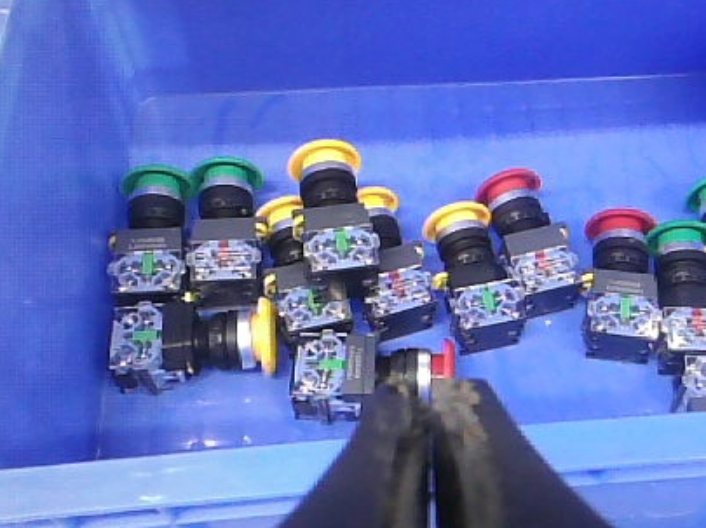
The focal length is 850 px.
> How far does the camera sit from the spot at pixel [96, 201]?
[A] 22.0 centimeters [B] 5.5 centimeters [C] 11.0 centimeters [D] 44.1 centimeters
D
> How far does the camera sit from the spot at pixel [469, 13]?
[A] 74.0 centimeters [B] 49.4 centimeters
B
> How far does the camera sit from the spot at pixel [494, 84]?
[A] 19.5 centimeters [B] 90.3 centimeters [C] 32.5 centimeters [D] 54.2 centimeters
D
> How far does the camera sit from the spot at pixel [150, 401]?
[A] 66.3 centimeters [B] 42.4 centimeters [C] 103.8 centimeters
B
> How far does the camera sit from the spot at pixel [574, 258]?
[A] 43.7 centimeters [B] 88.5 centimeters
A
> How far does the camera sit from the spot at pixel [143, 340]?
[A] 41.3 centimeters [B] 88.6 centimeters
A
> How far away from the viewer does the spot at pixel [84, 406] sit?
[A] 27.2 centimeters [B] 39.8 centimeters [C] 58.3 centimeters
B
